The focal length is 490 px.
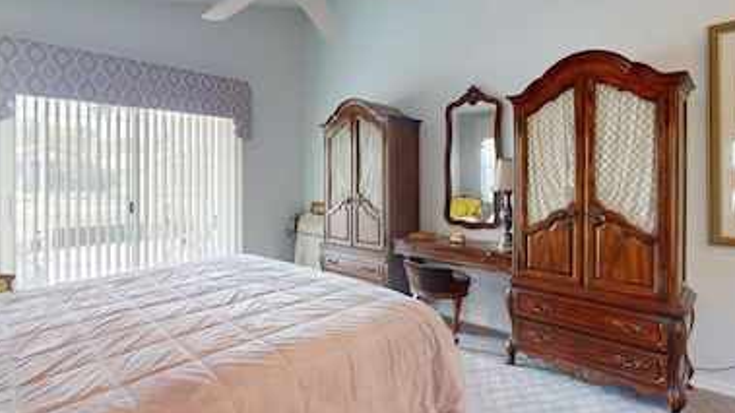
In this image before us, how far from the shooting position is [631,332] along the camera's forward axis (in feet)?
8.99

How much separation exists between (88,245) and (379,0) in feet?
11.3

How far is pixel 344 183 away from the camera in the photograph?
453 cm

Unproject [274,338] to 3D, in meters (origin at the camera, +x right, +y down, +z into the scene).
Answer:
(-0.29, 0.40, 1.53)

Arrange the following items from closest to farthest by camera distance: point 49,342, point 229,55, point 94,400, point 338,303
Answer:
point 94,400, point 49,342, point 338,303, point 229,55

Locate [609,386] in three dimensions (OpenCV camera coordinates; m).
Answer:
(1.42, 1.05, 3.02)

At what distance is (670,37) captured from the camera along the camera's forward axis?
9.84 ft

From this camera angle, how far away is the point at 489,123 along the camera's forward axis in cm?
391

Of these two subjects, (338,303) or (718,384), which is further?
(718,384)

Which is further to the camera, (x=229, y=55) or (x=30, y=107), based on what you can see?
(x=229, y=55)

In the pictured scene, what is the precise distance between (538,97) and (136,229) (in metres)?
3.54

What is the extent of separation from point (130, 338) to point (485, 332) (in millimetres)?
2996

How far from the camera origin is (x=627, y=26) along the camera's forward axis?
3.17m

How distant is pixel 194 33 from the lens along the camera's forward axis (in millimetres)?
4570

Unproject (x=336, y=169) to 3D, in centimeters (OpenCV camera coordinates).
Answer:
(-30, -36, 460)

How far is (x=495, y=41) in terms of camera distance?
12.7 ft

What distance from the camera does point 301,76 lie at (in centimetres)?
552

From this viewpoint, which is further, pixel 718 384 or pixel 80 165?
pixel 80 165

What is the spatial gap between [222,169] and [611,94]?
3.68 m

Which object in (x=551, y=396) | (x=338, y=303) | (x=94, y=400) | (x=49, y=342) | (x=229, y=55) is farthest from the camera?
(x=229, y=55)

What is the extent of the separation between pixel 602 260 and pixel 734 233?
2.51 ft

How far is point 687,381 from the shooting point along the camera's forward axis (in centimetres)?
293

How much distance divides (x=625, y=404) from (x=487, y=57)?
2.58m
